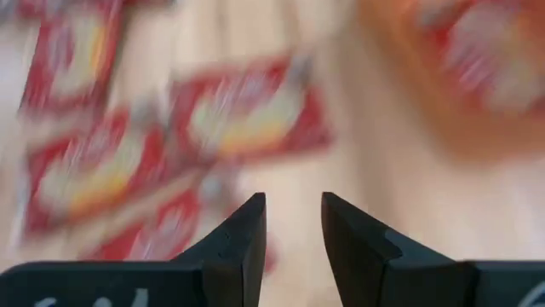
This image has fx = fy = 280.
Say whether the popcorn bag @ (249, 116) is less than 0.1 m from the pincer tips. no
